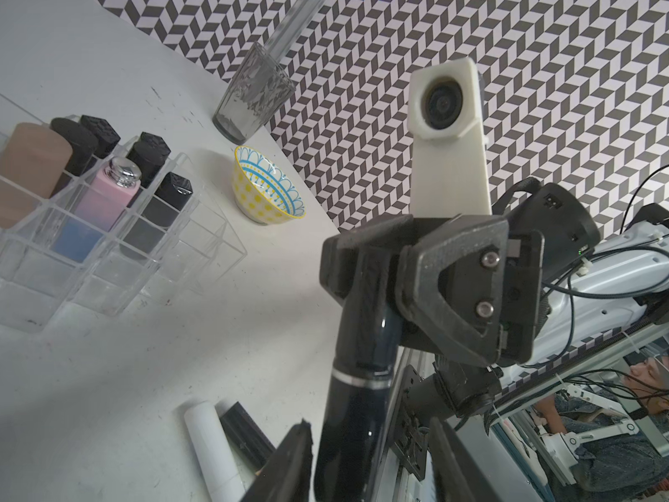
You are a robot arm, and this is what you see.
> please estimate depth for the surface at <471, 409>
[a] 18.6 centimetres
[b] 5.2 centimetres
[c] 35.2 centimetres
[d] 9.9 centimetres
[c] 35.2 centimetres
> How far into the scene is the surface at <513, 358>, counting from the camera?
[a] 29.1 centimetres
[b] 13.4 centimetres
[b] 13.4 centimetres
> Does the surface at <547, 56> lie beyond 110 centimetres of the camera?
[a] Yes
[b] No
[b] No
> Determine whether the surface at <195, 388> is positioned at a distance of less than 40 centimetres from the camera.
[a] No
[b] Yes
[b] Yes
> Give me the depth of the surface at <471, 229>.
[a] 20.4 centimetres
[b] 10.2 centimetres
[b] 10.2 centimetres
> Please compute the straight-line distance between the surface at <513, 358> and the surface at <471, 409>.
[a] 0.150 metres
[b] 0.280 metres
[b] 0.280 metres
